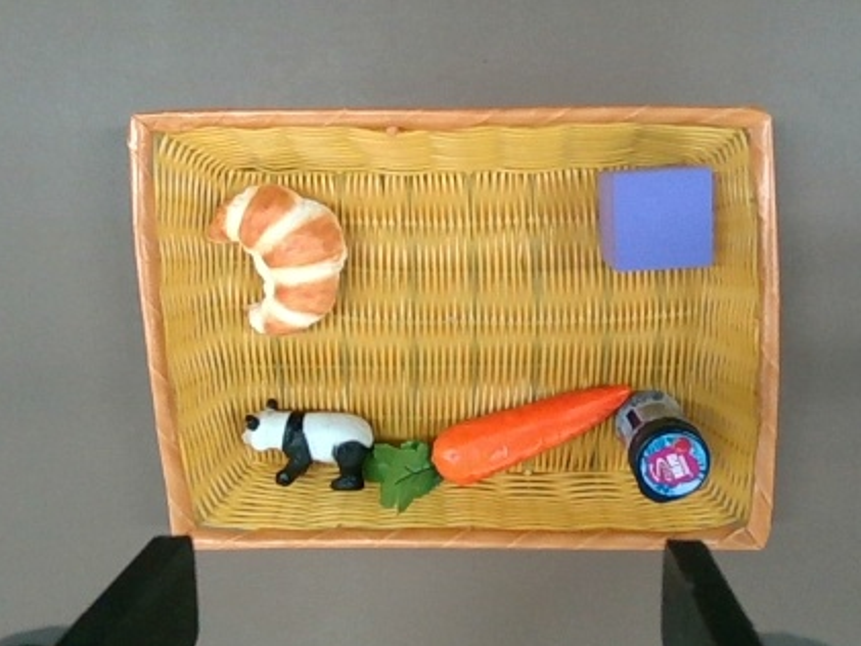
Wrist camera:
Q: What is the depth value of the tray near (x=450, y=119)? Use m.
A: 0.484 m
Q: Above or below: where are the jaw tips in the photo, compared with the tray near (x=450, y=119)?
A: below
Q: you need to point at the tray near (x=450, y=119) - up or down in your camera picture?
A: up
